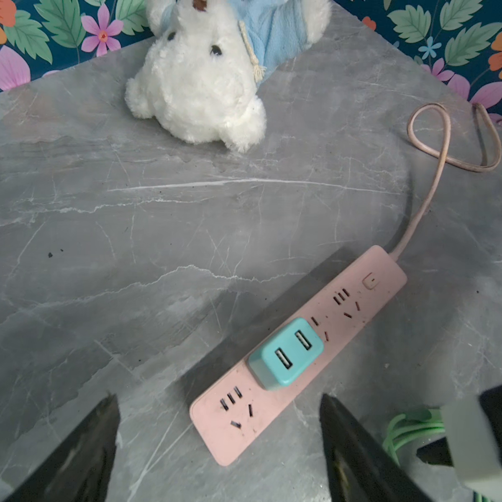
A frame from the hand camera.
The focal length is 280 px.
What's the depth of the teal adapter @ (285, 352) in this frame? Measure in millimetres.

Depth: 177 millimetres.

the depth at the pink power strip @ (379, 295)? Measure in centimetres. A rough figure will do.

About 25 centimetres.

